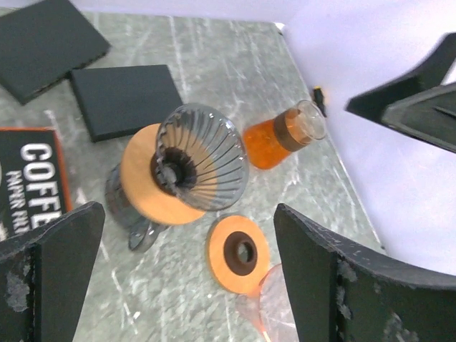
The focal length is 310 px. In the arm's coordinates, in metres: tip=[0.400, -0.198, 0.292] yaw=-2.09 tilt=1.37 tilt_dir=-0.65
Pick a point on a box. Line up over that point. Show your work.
Box: pixel (34, 177)
Spot straight below the gripper: (72, 271)
Error right in the image ~ -0.065 m
Error up in the image ~ 0.084 m
Image right, in the arm's axes = (cos(yaw), sin(yaw)) = (cos(-2.09), sin(-2.09)) = (-0.496, -0.868)
Image up, in the arm's axes = (-sin(yaw), cos(yaw)) = (0.868, -0.496)
Move = error right * image right + error up * image up = -0.065 * (-0.496, -0.868) + 0.084 * (0.868, -0.496) = (0.105, 0.015) m
New position = tip + move = (0.400, -0.198) + (0.105, 0.015) = (0.505, -0.183) m
Distance to move = sqrt(0.105**2 + 0.015**2) = 0.106 m
Lined up already (within 0.02 m)? 0.106 >= 0.02, so no
